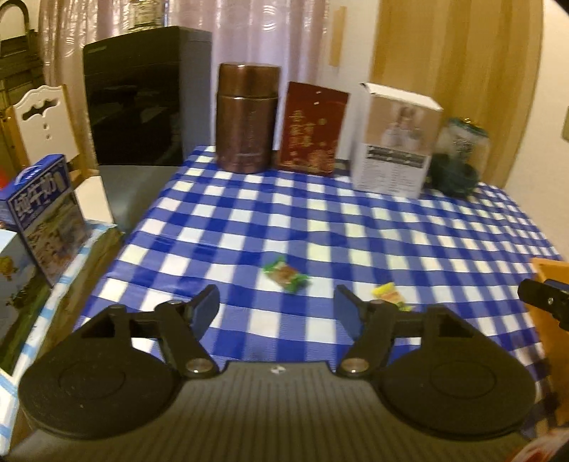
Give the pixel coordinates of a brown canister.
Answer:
(248, 118)

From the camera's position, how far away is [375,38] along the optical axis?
0.41m

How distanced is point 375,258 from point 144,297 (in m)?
0.28

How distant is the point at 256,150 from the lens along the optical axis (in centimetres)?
45.4

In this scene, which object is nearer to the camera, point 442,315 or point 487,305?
point 442,315

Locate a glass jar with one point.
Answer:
(459, 157)

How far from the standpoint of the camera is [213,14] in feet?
3.28

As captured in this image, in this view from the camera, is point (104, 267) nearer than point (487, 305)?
No

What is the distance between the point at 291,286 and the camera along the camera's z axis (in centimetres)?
27.0

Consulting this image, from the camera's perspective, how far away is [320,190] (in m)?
0.45

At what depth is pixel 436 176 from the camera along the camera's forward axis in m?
0.49

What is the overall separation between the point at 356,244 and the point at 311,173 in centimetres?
19.5

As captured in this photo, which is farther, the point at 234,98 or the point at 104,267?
the point at 104,267

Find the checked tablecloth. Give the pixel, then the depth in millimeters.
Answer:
[319, 220], 381 millimeters

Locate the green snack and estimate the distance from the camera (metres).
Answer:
[285,275], 0.276 metres

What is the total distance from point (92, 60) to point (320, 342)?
0.81 m

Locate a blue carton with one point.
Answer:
(44,213)

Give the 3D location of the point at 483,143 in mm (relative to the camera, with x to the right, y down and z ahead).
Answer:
(423, -166, 401)

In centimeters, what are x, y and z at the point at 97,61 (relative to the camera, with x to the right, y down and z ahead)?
(-47.5, -43.3, 48.3)

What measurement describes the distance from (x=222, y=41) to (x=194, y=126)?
75.3cm

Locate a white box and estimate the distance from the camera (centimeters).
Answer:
[396,142], 40.3 centimeters

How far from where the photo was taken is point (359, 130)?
0.43 m

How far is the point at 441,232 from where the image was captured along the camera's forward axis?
38.4 cm
